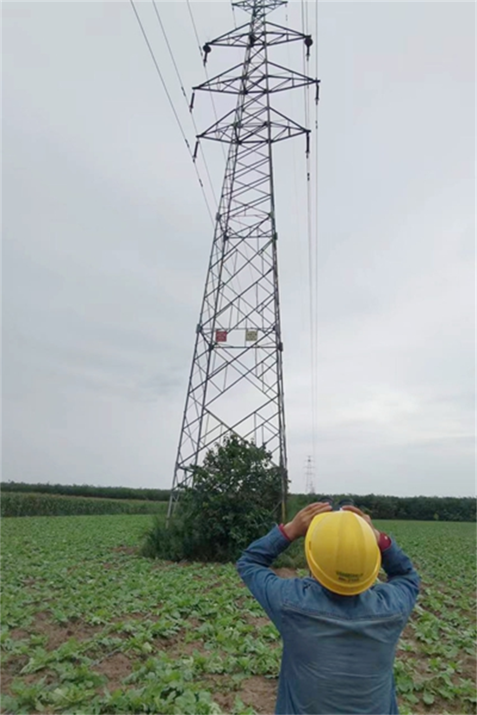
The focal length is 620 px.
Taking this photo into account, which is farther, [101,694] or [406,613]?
[101,694]

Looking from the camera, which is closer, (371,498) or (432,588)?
(432,588)

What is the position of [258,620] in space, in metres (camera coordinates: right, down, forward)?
(0.25, 3.37, 7.89)

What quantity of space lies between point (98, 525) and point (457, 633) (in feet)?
73.8

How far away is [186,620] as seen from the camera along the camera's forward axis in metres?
7.61

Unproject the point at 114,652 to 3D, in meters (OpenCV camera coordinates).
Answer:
(-1.22, 2.92, 6.09)

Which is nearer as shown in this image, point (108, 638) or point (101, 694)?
point (101, 694)

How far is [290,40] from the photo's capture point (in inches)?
693

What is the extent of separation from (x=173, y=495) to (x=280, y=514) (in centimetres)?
279

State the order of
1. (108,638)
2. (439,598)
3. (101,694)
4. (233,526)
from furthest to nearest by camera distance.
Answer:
(233,526), (439,598), (108,638), (101,694)

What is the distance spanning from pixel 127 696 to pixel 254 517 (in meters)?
9.05

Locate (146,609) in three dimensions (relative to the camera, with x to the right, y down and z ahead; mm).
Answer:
(-1218, 3318, 8125)

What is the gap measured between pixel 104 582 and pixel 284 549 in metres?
8.81

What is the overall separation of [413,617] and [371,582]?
26.7 feet

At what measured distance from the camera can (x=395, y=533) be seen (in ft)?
106

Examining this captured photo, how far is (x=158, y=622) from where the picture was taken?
23.2 feet

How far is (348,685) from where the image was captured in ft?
6.56

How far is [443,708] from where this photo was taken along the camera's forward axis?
5.44 meters

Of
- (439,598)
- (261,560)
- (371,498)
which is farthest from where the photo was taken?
(371,498)

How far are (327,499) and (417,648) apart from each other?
18.8 feet

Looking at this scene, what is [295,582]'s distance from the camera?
2.17 metres

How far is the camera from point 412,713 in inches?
204

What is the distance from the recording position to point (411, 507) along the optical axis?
57875 millimetres
